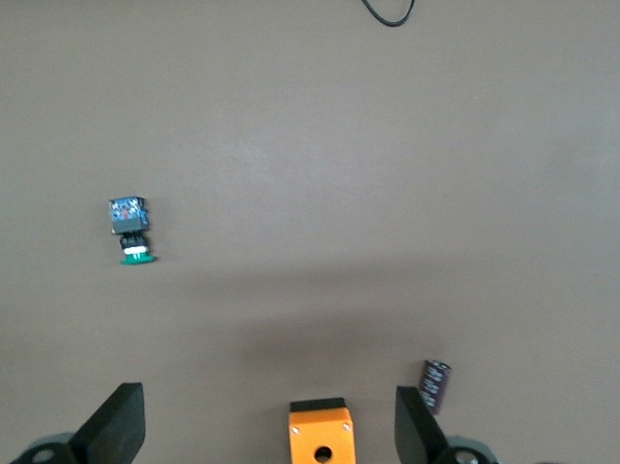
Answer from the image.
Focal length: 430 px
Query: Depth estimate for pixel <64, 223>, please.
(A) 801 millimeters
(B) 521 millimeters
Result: (B)
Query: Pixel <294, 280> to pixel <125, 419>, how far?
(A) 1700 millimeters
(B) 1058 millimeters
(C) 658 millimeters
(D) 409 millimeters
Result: (D)
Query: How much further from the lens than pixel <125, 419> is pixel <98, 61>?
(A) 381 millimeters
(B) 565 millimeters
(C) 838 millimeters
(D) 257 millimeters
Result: (A)
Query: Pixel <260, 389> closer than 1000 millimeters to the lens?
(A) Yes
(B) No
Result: (A)
